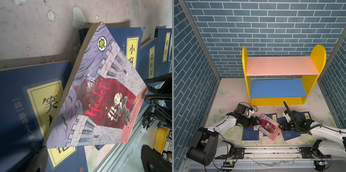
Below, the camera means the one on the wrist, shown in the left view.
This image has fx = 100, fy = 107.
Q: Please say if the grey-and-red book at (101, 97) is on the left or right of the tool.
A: Pretty sure it's right.
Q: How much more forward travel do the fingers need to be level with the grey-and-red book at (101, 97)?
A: Around 4.6 centimetres forward.
